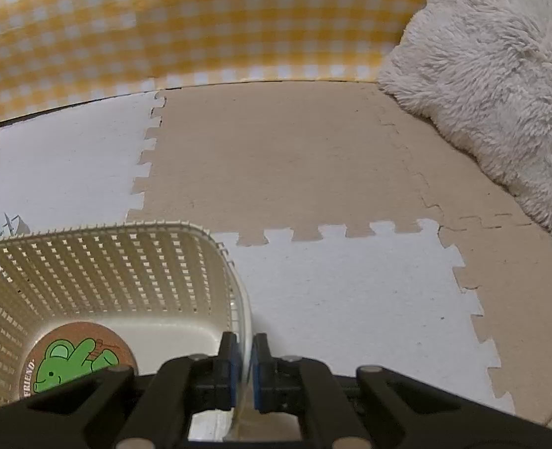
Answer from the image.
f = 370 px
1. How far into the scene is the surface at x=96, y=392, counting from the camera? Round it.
3 in
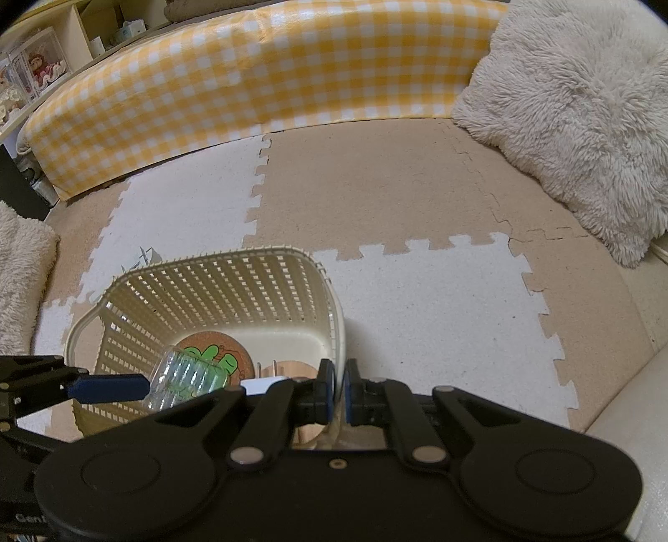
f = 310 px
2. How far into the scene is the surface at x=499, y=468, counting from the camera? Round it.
2 in
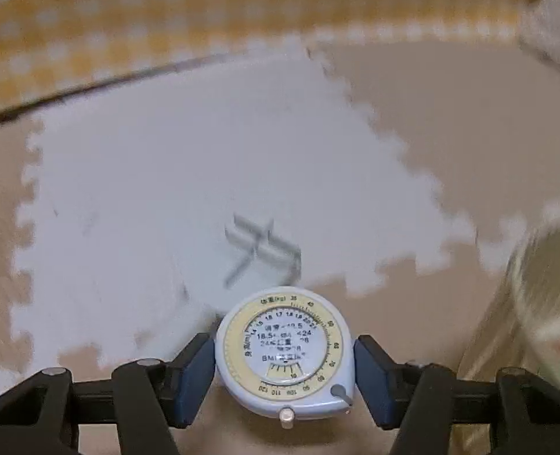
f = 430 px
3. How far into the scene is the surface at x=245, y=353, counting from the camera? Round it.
6 in
